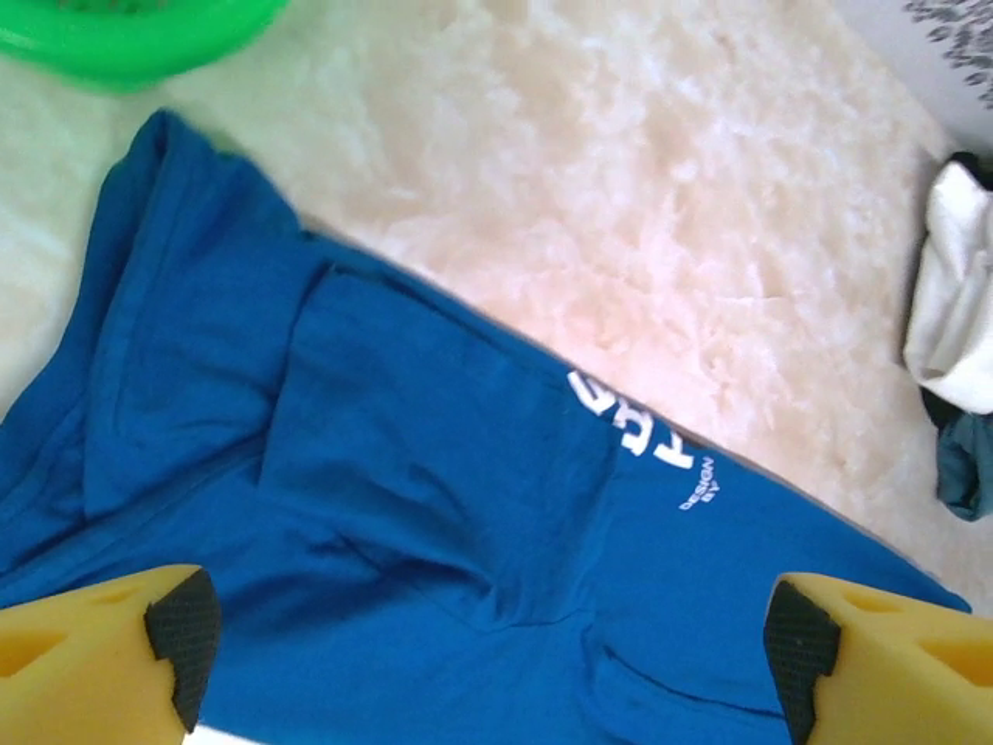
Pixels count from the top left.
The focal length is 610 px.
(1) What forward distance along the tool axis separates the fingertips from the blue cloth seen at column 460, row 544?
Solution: 15.6cm
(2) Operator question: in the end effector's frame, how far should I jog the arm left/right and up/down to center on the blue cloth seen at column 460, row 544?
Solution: Left 1.4cm, down 12.6cm
